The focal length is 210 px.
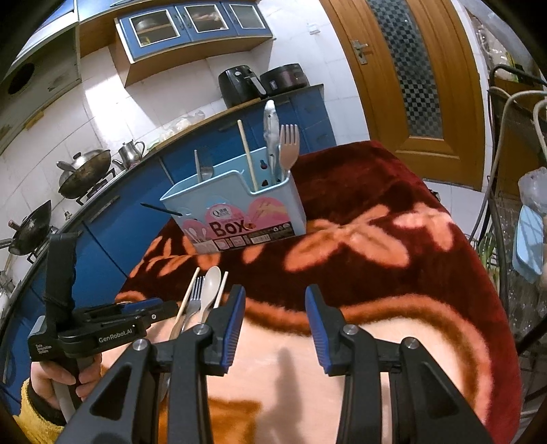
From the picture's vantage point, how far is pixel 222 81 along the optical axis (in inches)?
40.26

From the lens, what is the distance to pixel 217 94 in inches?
48.54

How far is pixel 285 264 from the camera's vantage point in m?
0.241

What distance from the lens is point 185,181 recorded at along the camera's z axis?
31.5 centimetres

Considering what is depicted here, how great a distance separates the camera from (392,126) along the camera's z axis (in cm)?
110.7

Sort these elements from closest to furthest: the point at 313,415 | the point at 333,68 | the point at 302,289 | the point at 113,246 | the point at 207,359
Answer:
the point at 207,359
the point at 313,415
the point at 302,289
the point at 113,246
the point at 333,68

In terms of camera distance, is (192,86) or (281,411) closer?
(281,411)

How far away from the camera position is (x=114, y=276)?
2.058ft

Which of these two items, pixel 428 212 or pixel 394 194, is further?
pixel 394 194

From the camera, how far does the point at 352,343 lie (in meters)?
0.070

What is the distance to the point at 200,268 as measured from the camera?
29.8cm

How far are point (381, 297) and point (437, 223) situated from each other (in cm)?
12.1

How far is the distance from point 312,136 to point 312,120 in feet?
0.400

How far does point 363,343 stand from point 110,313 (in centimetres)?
26.0

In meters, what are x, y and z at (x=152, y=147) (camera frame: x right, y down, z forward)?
(-0.691, -0.511, 0.967)

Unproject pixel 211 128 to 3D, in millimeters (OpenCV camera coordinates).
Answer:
(-273, -472, 795)

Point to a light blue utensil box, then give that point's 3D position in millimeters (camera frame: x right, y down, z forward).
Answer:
[239,212], at (-44, -31, 265)

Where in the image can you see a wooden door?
[420,75]

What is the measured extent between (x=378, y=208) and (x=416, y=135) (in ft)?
4.183
